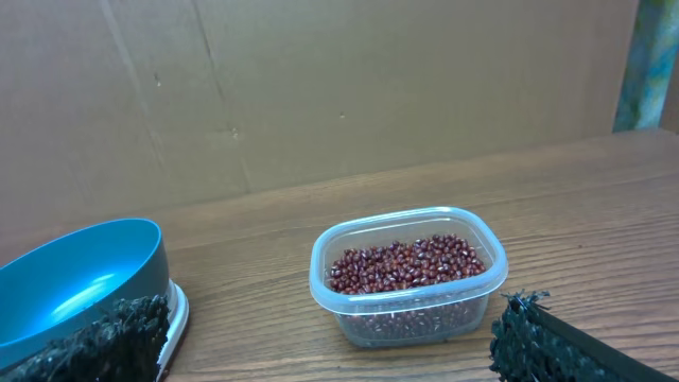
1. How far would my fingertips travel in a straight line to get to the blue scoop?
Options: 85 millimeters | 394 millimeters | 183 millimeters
394 millimeters
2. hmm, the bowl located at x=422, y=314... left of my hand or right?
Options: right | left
right
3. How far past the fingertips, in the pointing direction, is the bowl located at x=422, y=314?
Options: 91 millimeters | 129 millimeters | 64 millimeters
129 millimeters
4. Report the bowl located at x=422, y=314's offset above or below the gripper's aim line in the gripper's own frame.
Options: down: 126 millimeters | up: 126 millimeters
down: 126 millimeters
